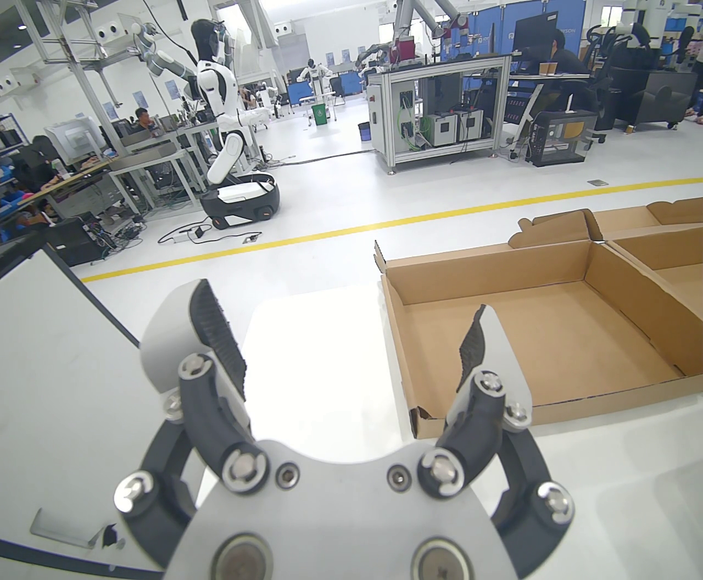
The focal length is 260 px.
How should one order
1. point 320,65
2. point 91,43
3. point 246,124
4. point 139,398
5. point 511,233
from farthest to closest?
point 320,65, point 91,43, point 246,124, point 511,233, point 139,398

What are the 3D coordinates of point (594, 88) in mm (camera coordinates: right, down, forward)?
(2452, -2006, 2269)

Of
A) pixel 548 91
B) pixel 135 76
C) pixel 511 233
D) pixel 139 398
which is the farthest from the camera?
pixel 135 76

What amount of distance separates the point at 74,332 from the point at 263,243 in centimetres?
184.8

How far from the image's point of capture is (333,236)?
2.034 metres

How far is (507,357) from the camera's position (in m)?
0.090

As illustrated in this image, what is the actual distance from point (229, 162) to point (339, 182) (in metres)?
1.158

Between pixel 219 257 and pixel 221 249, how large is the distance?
0.150 metres

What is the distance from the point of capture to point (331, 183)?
9.541 ft

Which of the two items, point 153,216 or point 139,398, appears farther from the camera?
point 153,216

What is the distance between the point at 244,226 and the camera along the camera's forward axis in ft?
8.227

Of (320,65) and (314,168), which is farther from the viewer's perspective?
(320,65)

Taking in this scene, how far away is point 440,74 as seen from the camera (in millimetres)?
2451

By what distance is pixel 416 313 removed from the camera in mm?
409

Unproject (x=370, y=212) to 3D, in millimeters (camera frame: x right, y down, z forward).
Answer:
(236, -698, 2248)

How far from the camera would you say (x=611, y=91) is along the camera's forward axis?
8.436ft

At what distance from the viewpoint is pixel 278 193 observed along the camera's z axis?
8.293ft

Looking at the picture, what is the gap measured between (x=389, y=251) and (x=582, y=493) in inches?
64.40

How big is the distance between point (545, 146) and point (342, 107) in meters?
4.970

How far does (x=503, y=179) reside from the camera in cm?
232.1

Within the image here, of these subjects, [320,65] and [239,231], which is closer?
[239,231]

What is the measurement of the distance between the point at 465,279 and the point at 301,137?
17.389ft

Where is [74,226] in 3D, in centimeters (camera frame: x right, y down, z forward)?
(-262.4, -66.2, 239.2)
